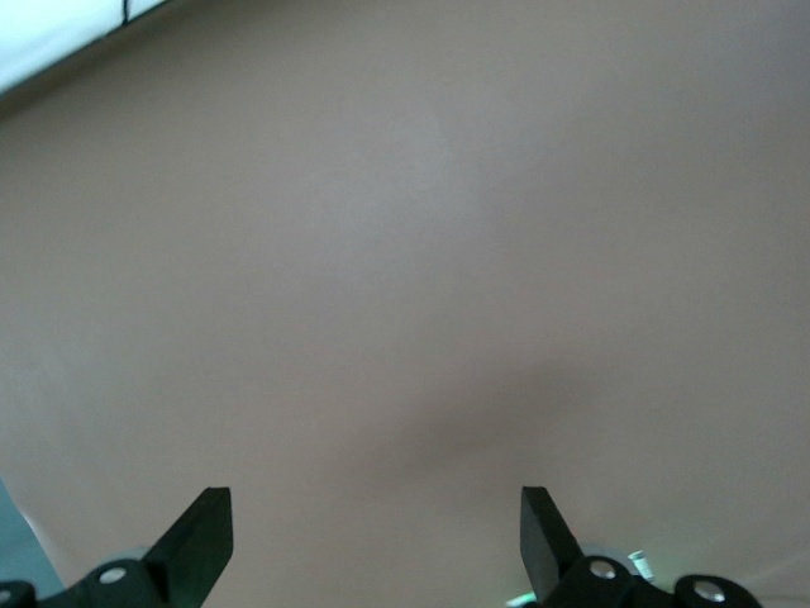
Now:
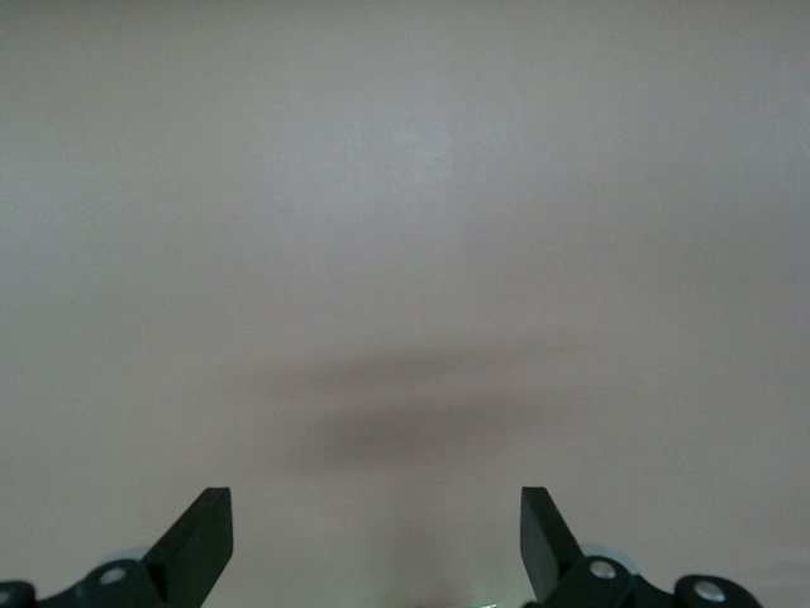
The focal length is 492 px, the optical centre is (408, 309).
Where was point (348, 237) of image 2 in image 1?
[376, 244]
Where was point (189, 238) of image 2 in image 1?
[236, 298]
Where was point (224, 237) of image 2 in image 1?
[267, 285]
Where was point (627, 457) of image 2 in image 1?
[722, 357]
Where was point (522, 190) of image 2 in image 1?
[518, 140]
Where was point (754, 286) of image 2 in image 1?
[786, 141]
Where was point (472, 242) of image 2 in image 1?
[491, 205]
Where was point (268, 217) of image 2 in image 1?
[299, 252]
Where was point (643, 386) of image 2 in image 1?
[711, 281]
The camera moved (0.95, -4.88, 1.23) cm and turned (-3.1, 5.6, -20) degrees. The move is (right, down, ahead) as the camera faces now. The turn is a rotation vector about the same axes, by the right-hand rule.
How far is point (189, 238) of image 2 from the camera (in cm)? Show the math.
Same point in image 1: (236, 298)
Lens distortion: small
With the camera's turn undone = (236, 298) rotated by (3.1, -5.6, 20) degrees = (199, 201)
Parallax in y = 201 - 238 = -37 px
Pixels from centre = 201 - 309 = -108 px
Depth = (focal length · move down - pixels from centre · move ahead) / parallax = (492 · (-4.88) - (-108) · 1.23) / (-37) = (-2400.96 - (-132.84)) / (-37) = -2268.12 / (-37) = 61.3 cm
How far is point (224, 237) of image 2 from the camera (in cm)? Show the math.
Same point in image 1: (267, 285)
Lens distortion: small
With the camera's turn undone = (267, 285) rotated by (3.1, -5.6, 20) degrees = (235, 200)
Parallax in y = 200 - 237 = -37 px
Pixels from centre = 200 - 309 = -109 px
Depth = (focal length · move down - pixels from centre · move ahead) / parallax = (492 · (-4.88) - (-109) · 1.23) / (-37) = (-2400.96 - (-134.07)) / (-37) = -2266.89 / (-37) = 61.3 cm
